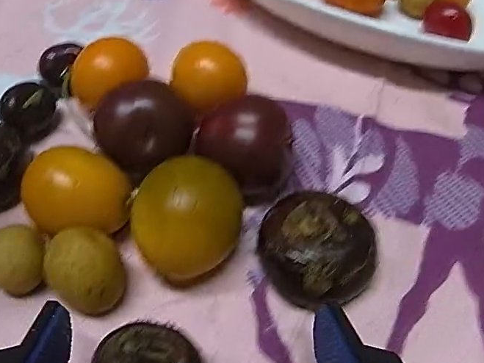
Query: How far is the yellow fruit at x=189, y=204 from where the picture was taken?
A: 26cm B: 14cm
Result: B: 14cm
Query: Let me know whether the yellow fruit at x=189, y=204 exceeds 9cm in width.
A: No B: Yes
Result: A: No
